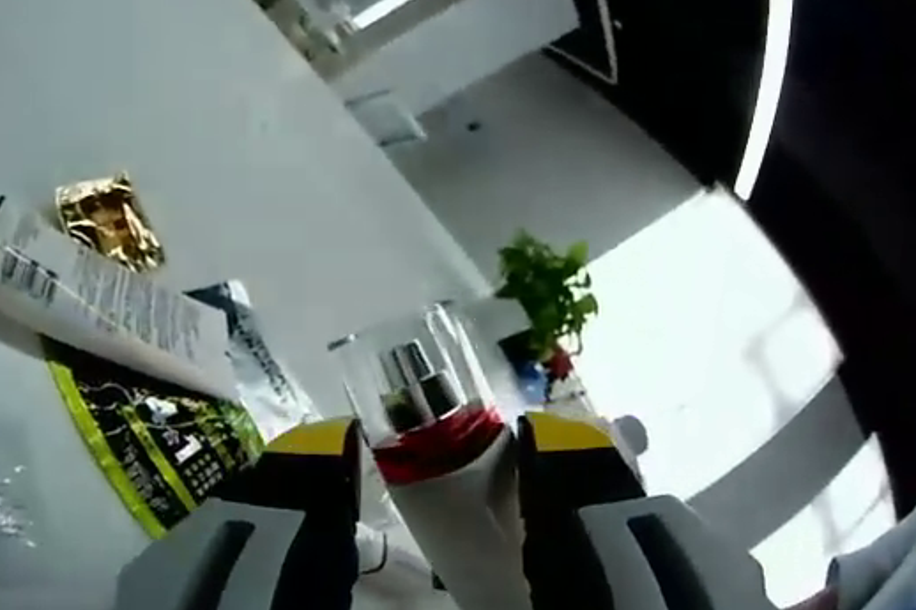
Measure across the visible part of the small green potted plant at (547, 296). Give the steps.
Real size ≈ 35.7 cm
Endpoints: (545, 368), (550, 246)
Size in the image = sqrt((550 - 545)^2 + (368 - 246)^2) = 122 px
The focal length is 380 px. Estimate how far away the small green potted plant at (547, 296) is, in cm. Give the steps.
Depth = focal length * real size / size in the image = 380 * 35.7 / 122 = 111.2 cm
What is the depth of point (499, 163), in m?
2.920
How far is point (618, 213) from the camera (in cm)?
241.1
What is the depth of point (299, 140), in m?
0.515
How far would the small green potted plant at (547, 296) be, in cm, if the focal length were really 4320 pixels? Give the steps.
Depth = focal length * real size / size in the image = 4320 * 35.7 / 122 = 1264.1 cm
